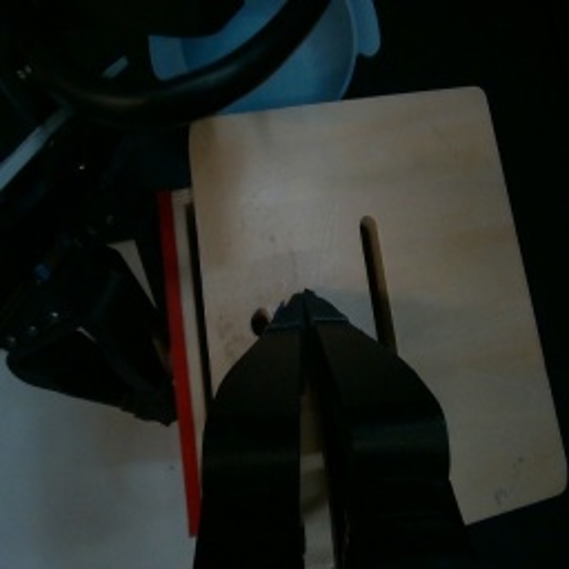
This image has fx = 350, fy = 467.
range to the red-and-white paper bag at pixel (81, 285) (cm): no red-and-white paper bag in this image
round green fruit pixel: not in the image
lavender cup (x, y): not in the image
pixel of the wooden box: (423, 270)
